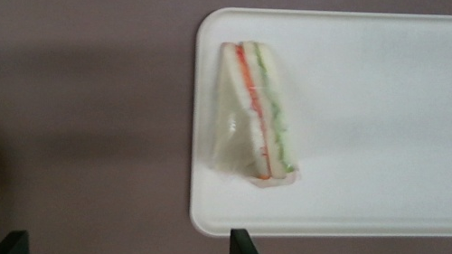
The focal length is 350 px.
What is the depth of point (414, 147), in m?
0.411
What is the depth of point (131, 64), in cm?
38.2
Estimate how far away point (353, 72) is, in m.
0.390
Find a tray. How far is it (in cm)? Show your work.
Pixel: (376, 174)
Edge pixels: (328, 12), (328, 236)
Size in pixels = 236 - 12 = 224 px
Physical size: about 27.1 cm
Distance = focal length * physical size / size in pixels = 350 * 27.1 / 224 = 42.3 cm
